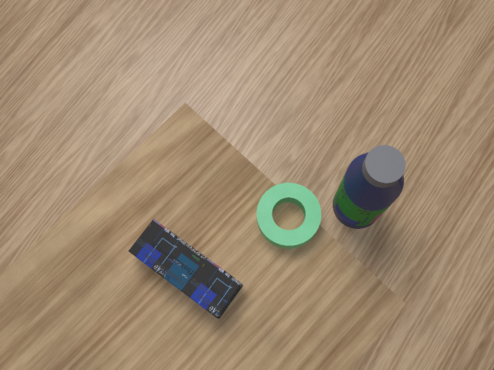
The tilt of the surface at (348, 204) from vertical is 0°.
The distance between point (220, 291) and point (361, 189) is 159 millimetres.
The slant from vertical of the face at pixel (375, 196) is 22°.
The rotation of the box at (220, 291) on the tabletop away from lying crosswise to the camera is 36°.
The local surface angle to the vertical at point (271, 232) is 89°.
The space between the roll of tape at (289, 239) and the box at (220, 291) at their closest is 49 millimetres.
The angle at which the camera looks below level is 74°.
